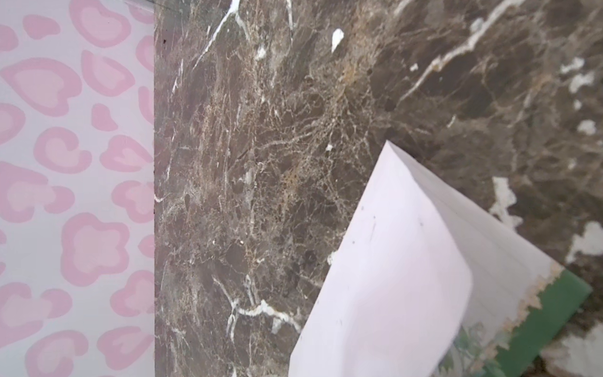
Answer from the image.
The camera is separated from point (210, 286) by 11.2 inches.
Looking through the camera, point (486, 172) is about 3.9 inches away.
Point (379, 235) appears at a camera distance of 4.9 inches.
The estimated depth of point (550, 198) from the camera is 3.2 inches.
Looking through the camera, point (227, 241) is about 10.4 inches away.
